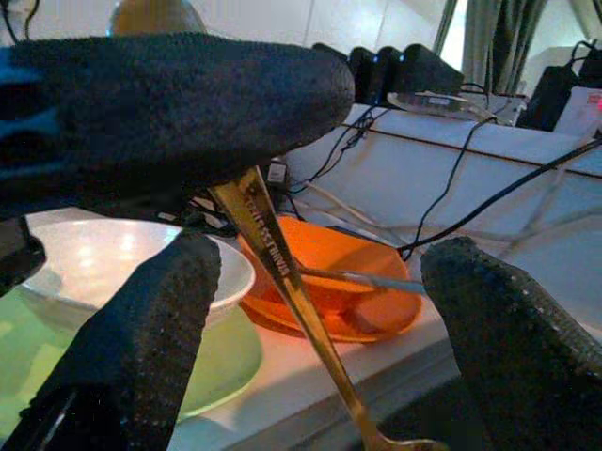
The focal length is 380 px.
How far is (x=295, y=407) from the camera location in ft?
0.835

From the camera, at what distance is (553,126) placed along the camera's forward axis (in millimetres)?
467

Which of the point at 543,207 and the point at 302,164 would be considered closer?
the point at 543,207

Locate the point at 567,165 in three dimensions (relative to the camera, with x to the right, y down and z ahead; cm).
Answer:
(28.6, -5.7, 39.7)

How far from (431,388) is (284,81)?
31.4 centimetres

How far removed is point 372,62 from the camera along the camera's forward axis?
67.8 cm

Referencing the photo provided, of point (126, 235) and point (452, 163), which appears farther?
point (452, 163)

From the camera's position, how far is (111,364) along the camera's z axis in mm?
57

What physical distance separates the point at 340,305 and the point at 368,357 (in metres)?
0.055

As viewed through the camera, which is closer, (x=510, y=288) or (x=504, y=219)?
(x=510, y=288)

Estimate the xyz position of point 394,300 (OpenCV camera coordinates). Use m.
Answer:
(0.104, 0.089, 0.411)

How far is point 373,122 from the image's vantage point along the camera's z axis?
55.9 cm

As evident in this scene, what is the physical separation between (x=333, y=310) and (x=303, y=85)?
32.4cm

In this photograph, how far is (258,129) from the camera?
72mm

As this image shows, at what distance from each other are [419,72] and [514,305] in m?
0.617

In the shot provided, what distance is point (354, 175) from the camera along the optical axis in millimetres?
628

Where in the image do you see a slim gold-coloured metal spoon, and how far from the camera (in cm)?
[283,283], 9.1 cm

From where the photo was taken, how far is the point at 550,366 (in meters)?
0.060
